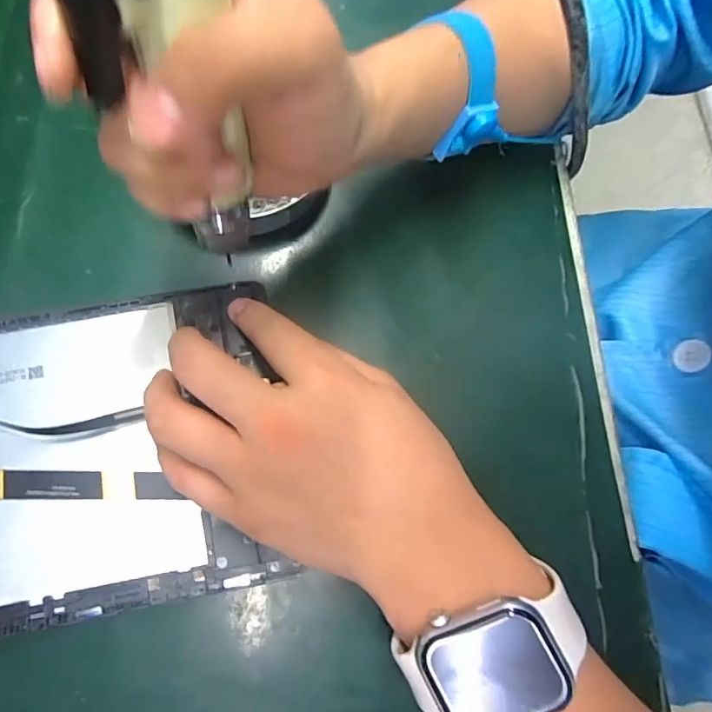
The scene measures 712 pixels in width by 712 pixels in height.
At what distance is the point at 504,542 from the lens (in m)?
0.205

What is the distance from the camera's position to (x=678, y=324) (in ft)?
1.162

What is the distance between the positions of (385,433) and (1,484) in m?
0.181

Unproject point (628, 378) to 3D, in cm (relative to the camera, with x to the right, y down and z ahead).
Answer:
(17.0, 1.5, 34.9)

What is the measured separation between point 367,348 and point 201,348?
11.7 cm

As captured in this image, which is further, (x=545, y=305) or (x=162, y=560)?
(x=545, y=305)

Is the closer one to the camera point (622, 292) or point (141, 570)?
point (141, 570)

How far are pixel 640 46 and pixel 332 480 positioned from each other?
0.288 meters

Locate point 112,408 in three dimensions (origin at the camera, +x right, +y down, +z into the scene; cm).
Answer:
(-11.9, 2.6, 21.9)

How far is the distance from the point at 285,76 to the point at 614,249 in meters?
0.389

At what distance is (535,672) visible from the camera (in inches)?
6.97

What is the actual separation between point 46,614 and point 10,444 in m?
0.079

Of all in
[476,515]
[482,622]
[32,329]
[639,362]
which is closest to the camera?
[482,622]

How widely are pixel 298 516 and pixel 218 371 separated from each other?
66mm

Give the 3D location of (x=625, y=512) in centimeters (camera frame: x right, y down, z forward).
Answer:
(13.6, 8.2, 28.1)

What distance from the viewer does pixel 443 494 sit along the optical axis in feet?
0.668

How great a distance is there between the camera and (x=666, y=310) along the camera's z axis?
361 mm

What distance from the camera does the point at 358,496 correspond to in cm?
19.3

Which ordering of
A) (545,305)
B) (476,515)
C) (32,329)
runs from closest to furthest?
(476,515) < (32,329) < (545,305)

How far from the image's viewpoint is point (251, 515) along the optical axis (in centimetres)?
19.0

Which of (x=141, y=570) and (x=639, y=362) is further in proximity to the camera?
(x=639, y=362)

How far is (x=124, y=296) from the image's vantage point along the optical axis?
0.871ft

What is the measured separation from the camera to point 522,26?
270mm
